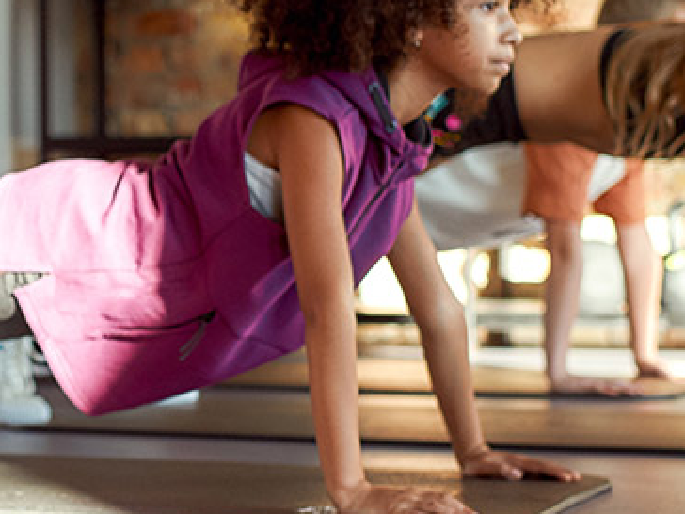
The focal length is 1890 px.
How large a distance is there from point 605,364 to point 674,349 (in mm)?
545

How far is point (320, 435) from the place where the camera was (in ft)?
7.14

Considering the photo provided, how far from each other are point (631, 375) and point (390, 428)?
147 cm

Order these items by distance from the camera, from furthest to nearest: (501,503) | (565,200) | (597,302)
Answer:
(597,302), (565,200), (501,503)

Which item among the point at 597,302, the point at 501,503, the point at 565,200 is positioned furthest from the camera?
the point at 597,302

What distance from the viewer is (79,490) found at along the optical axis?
244 centimetres

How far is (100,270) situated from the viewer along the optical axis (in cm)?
250

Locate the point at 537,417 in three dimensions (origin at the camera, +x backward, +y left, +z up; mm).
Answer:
(-3485, -348, -287)

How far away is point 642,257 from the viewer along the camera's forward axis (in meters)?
4.18

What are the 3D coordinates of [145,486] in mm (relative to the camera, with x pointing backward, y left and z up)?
(-2512, 261, -305)

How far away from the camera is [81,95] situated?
19.1 feet

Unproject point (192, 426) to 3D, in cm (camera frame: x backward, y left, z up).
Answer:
(-333, 26, -30)

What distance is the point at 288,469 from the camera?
2.72 meters

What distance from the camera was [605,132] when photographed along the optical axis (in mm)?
3278

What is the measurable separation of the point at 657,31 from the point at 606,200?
39.8 inches

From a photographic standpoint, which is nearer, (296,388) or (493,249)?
(296,388)

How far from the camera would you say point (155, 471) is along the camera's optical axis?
2.68 metres

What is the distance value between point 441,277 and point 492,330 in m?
3.02

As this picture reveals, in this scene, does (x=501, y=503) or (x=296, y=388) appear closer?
(x=501, y=503)

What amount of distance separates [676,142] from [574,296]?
31.2 inches

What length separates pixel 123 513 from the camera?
88.2 inches

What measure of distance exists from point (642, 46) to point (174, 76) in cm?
275

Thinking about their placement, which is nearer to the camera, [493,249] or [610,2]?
[610,2]
